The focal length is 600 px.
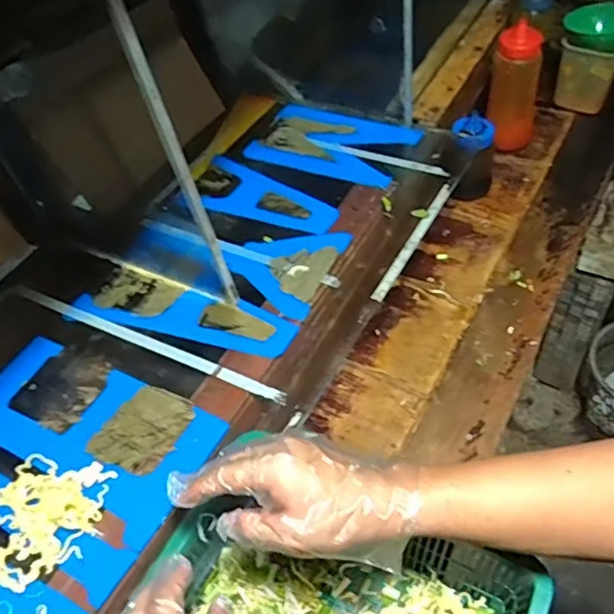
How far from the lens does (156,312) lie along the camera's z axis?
671mm

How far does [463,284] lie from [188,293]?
0.365 metres

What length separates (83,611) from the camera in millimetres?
471

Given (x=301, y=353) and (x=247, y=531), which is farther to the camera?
(x=301, y=353)

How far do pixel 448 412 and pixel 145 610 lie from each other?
41.7cm

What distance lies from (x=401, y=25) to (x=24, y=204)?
1.615 ft

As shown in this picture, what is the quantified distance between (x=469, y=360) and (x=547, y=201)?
0.314 metres

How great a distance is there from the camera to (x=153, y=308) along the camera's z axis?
2.210 feet

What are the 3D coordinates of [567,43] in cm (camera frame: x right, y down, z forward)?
(40.5, -40.9, 91.7)

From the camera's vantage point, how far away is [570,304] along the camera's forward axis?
1.384 meters

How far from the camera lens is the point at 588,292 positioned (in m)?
1.332

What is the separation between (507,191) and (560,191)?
0.255ft

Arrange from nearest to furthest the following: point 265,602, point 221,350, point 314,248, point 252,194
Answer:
1. point 265,602
2. point 221,350
3. point 314,248
4. point 252,194

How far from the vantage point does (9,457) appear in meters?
0.574

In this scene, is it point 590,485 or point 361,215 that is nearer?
point 590,485

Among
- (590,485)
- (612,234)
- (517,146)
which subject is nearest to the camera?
(590,485)

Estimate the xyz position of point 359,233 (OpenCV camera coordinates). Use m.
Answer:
(0.062, -0.085, 0.698)

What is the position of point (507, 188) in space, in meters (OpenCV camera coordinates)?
(0.309, -0.182, 0.911)

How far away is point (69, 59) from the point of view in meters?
0.708

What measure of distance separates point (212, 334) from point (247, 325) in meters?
0.038

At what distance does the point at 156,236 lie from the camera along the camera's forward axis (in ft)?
2.475

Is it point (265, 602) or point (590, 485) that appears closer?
point (590, 485)

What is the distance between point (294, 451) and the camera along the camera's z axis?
0.417 m
